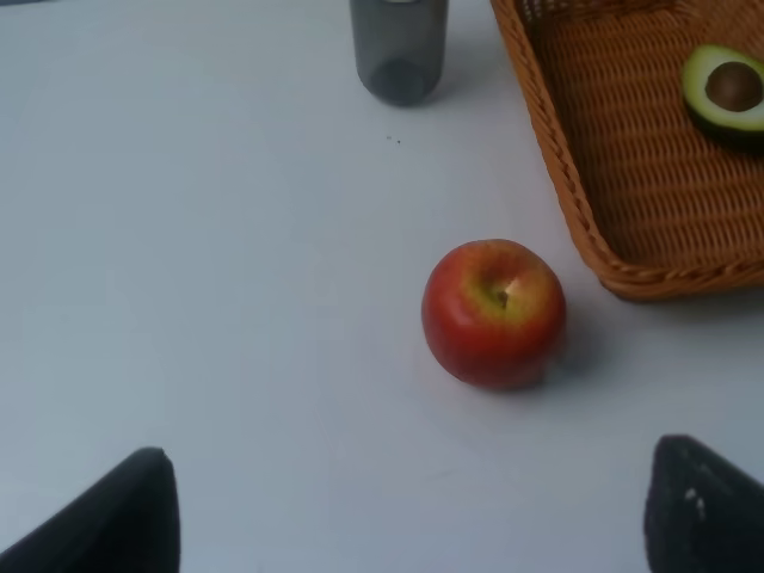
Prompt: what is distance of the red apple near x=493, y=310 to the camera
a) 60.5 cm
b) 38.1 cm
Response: b

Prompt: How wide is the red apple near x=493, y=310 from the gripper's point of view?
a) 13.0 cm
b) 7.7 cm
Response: b

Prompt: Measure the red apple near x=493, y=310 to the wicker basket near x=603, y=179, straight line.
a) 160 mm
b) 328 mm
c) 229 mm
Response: a

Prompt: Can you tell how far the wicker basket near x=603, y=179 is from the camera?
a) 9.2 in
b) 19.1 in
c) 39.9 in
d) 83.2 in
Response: b

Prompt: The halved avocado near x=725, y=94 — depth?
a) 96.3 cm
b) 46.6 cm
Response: b

